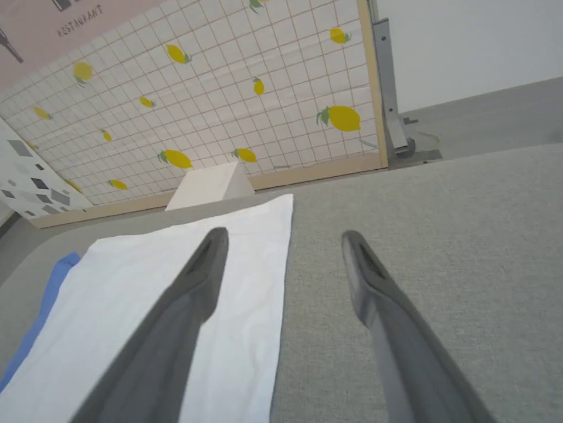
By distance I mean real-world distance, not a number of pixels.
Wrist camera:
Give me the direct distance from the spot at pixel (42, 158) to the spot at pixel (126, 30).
74.9 cm
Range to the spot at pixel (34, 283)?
48.0 cm
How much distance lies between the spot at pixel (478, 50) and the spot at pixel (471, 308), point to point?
88.3 cm
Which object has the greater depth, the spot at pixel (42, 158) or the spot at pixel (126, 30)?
the spot at pixel (42, 158)
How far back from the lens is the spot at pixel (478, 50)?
79.6 cm
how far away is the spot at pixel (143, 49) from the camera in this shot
76.9 cm
